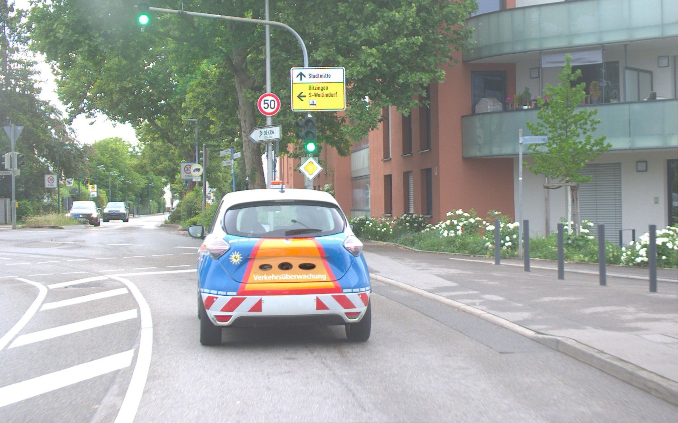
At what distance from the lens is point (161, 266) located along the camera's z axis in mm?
25066

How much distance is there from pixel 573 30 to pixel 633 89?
269 cm

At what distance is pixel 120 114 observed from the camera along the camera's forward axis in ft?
201

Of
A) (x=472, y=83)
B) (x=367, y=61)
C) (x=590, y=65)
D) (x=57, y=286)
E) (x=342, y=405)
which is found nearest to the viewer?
(x=342, y=405)

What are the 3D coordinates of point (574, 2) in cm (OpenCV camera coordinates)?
(654, -559, 3327)

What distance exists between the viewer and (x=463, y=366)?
10632 mm

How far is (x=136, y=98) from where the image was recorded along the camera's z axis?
5943 cm

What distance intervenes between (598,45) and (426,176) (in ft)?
30.0

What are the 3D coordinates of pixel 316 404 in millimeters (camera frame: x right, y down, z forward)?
(-148, 1422, 8751)

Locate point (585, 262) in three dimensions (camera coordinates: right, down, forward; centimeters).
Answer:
(512, 112, 2489)

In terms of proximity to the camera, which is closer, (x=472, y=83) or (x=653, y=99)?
(x=653, y=99)

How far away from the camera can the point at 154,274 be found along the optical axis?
23.0 meters

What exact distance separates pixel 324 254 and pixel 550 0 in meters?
26.5

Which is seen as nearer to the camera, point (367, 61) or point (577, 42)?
point (367, 61)

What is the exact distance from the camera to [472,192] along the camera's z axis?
3646 cm

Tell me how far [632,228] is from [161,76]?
31431mm

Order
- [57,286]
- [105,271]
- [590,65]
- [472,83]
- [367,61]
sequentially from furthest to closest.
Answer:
[472,83] → [590,65] → [367,61] → [105,271] → [57,286]

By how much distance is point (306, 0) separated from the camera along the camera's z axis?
32352mm

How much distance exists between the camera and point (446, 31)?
105 feet

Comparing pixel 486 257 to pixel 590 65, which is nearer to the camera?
pixel 486 257

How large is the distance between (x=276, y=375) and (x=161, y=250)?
66.0 feet

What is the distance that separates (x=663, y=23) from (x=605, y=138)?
242 inches

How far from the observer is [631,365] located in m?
9.82
